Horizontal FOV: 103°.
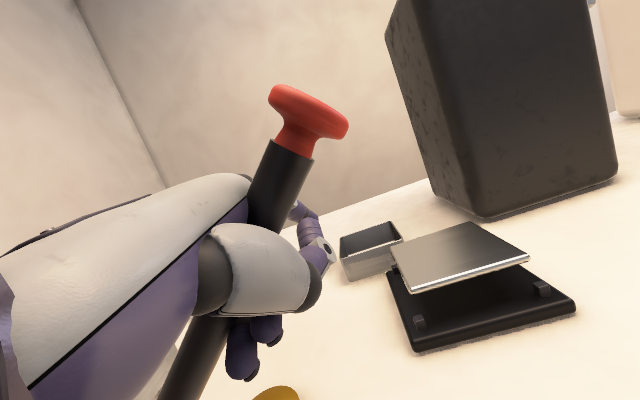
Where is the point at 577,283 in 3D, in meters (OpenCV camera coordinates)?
(0.312, 0.101, 0.311)

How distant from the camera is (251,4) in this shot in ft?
6.036

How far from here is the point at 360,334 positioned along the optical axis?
1.199 ft

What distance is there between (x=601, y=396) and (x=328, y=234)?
2.291 ft

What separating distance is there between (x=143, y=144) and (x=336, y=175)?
1.600 m

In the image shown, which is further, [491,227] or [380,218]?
[380,218]

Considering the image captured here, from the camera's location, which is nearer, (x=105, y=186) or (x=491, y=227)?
(x=491, y=227)

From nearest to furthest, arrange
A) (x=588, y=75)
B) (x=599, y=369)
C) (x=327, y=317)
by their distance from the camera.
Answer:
1. (x=599, y=369)
2. (x=327, y=317)
3. (x=588, y=75)

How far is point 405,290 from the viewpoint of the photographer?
1.289 ft

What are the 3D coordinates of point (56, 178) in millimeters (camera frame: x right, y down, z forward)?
(-1432, -117, 1393)

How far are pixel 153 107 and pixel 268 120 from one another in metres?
0.936

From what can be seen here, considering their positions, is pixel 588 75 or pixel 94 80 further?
pixel 94 80

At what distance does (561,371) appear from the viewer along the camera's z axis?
22.9 cm

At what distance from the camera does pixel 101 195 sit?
160.4cm

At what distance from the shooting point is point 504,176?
1.665ft

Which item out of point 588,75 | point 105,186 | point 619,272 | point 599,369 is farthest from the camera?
point 105,186

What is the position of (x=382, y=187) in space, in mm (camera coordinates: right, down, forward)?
(493, -99, 2022)

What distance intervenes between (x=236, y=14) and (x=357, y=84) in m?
1.013

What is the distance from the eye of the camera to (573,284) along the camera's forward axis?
31.1cm

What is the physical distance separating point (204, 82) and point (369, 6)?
1.324 meters

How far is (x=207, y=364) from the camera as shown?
0.131 m

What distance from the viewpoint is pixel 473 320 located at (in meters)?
0.294

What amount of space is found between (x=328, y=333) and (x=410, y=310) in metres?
0.131
